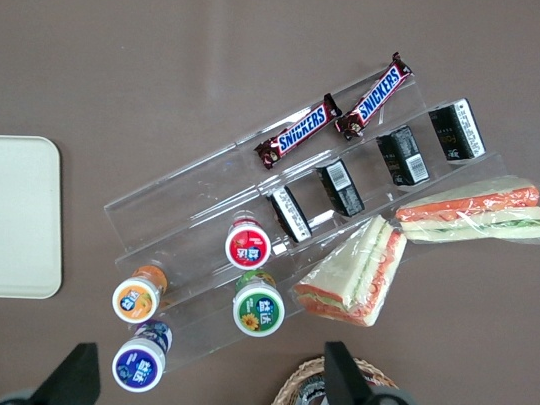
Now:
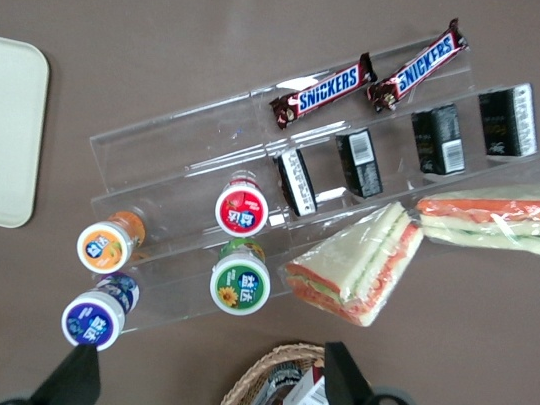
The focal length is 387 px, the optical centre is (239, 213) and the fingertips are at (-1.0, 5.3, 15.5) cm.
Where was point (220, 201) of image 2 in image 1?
[228, 242]
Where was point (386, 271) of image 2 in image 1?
[379, 276]
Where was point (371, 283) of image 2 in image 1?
[367, 288]
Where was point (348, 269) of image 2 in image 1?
[346, 280]
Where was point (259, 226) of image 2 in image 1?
[265, 257]
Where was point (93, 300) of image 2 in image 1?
[136, 346]
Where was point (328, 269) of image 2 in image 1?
[330, 283]
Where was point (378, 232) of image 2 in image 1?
[366, 244]
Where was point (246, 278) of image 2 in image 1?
[262, 303]
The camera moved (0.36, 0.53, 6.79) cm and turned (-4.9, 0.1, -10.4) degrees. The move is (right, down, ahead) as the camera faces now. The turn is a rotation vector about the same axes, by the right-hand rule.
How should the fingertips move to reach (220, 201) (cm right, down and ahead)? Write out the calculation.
Match in image 1: (228, 242)
Lens distortion: small
Without the rotation = (228, 242) rotated by (4.9, -0.1, 10.4) degrees = (225, 207)
Disparity in y = 207 - 201 = 6 px, too small to triangulate
Estimated depth ≈ 40.0 cm
Right of the camera = (x - centre x) × depth / focal length = (220 - 239) × 40.0 / 387 = -2.0 cm
Down from the camera = (y - centre y) × depth / focal length = (201 - 213) × 40.0 / 387 = -1.2 cm
Offset = (right, down, depth) - fingertips = (-2.0, -1.2, 40.0) - (-1.0, 5.3, 15.5) = (-1.0, -6.5, 24.5) cm
Would the fingertips close on that exact spot? no
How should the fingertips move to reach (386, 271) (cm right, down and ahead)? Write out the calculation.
Match in image 1: (379, 276)
Lens distortion: small
Without the rotation = (379, 276) rotated by (4.9, -0.1, 10.4) degrees = (366, 266)
Disparity in x = 366 - 386 = -20 px
Pixels from centre = 366 - 239 = 127 px
Depth = (focal length × move right - pixels from centre × move ahead) / disparity = (387 × 0.36 - 127 × 6.79) / (-20) = (139.32 - 862.33) / (-20) = -723.01 / (-20) = 36.2 cm
Right of the camera = (x - centre x) × depth / focal length = (386 - 239) × 36.2 / 387 = 13.8 cm
Down from the camera = (y - centre y) × depth / focal length = (271 - 213) × 36.2 / 387 = 5.4 cm
Offset = (right, down, depth) - fingertips = (13.8, 5.4, 36.2) - (-1.0, 5.3, 15.5) = (14.8, 0.1, 20.7) cm
Would the fingertips close on that exact spot? no
